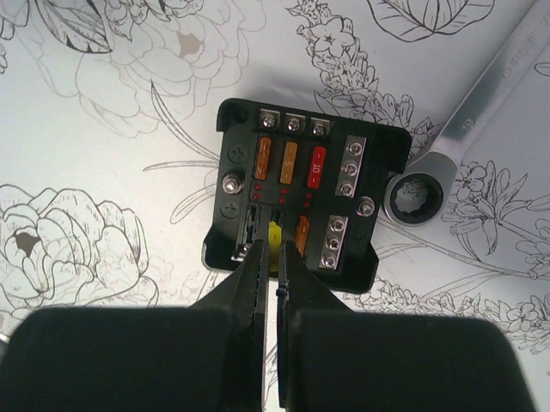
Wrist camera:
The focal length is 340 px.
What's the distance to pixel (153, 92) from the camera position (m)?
Depth: 0.179 metres.
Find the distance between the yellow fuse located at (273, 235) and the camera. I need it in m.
Somewhere near 0.145 metres.
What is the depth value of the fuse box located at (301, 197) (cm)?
16.5 centimetres, roughly.
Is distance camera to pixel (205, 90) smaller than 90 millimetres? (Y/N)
N
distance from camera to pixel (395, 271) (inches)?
8.1 inches from the camera.
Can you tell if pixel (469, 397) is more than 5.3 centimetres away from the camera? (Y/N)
N
